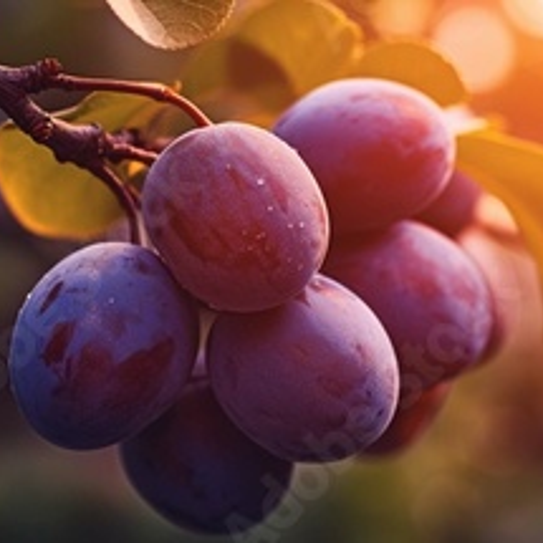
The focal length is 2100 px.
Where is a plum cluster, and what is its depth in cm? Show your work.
Location: (263, 306)
Endpoints: (56, 443), (455, 175)
Span in the image = √((455 − 56)² + (443 − 175)²) = 481 px
Physical span ≈ 10.3 cm
Distance = focal length × physical span ÷ span in the image = 2100 × 10.3 ÷ 481 = 45.0 cm
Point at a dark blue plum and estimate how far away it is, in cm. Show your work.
Location: (102, 347)
Endpoints: (54, 443), (150, 251)
Span in the image = √((150 − 54)² + (443 − 251)²) = 215 px
Physical span ≈ 4.5 cm
Distance = focal length × physical span ÷ span in the image = 2100 × 4.5 ÷ 215 = 44.0 cm
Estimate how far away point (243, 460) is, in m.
0.49
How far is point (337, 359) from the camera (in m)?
0.45
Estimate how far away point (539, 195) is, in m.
0.56
